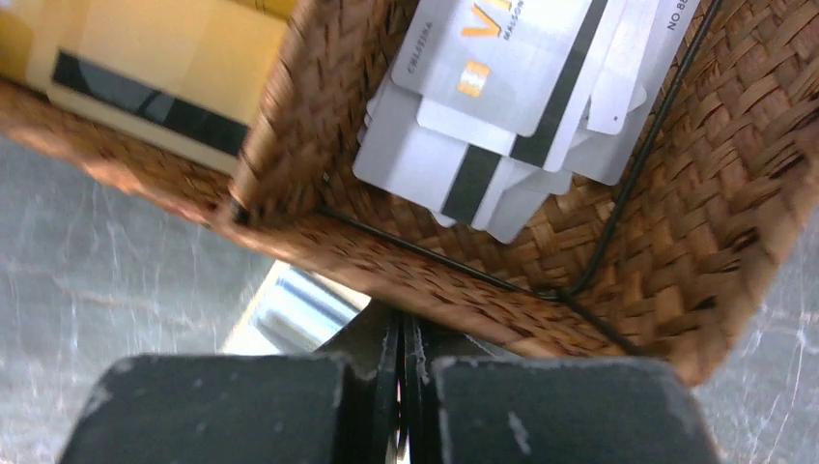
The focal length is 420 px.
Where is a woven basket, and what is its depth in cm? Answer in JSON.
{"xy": [723, 197], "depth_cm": 10.1}
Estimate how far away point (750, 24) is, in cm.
12.1
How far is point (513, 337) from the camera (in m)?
0.09
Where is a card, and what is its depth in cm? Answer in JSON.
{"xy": [612, 91], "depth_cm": 14.2}
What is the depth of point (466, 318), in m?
0.09
